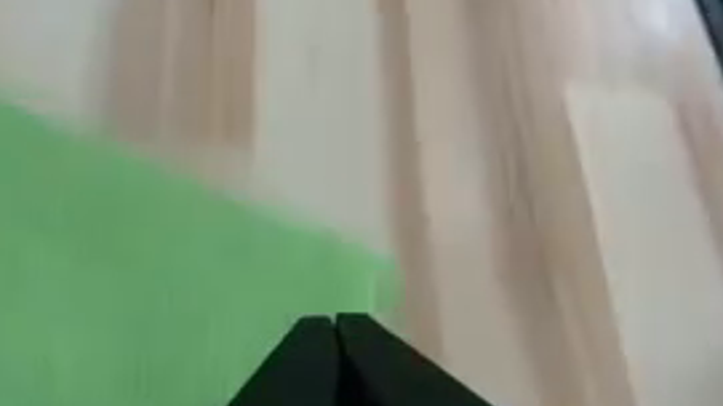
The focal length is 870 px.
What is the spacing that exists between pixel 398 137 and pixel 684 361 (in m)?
0.085

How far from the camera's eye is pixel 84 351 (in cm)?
17.0

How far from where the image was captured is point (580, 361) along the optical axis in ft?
0.661

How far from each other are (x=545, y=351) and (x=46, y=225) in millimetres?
115

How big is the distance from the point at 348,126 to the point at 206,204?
0.045 meters

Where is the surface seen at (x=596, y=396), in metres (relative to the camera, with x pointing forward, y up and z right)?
(0.197, -0.042, 0.051)

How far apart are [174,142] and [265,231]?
0.105ft

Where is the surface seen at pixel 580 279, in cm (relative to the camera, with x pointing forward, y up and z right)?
(21.5, -1.8, 5.1)

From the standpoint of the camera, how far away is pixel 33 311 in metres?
0.172

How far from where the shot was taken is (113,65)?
0.703 feet

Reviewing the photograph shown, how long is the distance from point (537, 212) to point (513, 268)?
2.0 cm

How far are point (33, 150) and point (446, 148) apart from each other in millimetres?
104

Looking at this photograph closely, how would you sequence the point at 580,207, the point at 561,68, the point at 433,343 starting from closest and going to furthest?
the point at 433,343 → the point at 580,207 → the point at 561,68

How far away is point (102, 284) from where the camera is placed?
0.588 feet

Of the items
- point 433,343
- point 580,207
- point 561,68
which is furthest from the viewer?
point 561,68

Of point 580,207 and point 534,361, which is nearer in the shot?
point 534,361

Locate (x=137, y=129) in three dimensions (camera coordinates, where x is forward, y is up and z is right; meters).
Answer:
(0.205, 0.018, -0.055)

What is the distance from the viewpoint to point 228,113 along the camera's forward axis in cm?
21.5

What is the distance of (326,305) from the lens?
0.192 metres

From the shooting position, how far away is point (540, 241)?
21.8 centimetres

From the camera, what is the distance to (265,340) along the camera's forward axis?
0.599 feet
